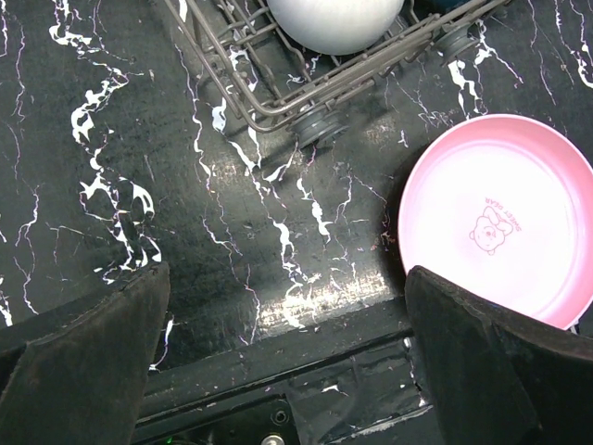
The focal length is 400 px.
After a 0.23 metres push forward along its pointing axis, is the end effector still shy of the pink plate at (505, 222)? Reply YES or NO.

NO.

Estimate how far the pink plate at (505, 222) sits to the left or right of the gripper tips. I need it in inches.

Right 7.7 inches.

